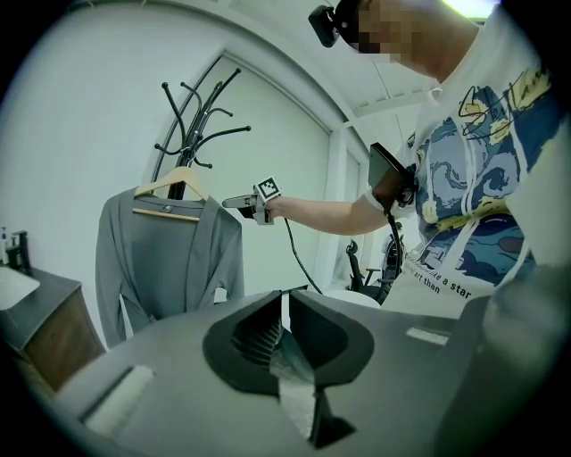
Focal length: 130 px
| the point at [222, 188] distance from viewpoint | 80.0 centimeters |
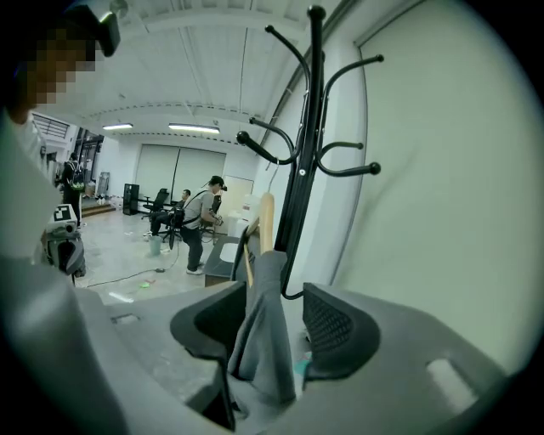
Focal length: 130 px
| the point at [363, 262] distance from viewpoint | 43.2 centimeters |
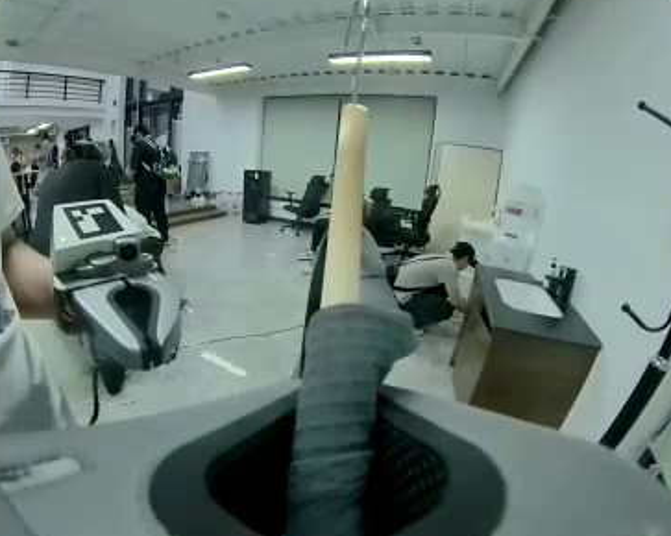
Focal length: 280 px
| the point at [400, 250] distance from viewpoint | 366.4 centimeters |
